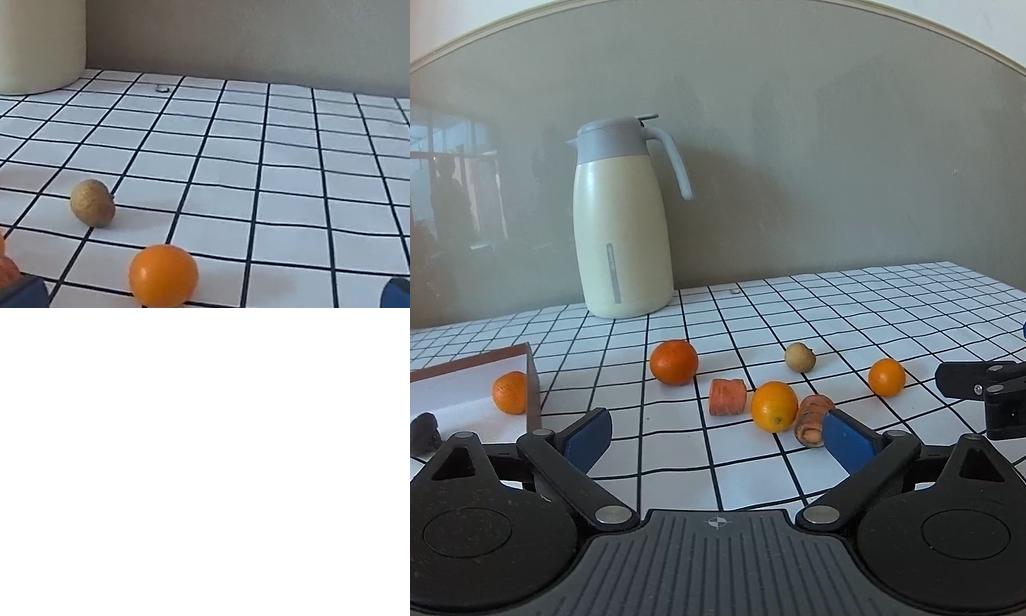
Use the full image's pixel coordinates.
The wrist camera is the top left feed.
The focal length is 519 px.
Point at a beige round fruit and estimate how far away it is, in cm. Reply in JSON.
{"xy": [93, 203], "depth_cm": 29.6}
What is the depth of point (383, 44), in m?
0.561
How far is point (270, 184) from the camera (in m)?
0.371
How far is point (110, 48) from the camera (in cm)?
60.3
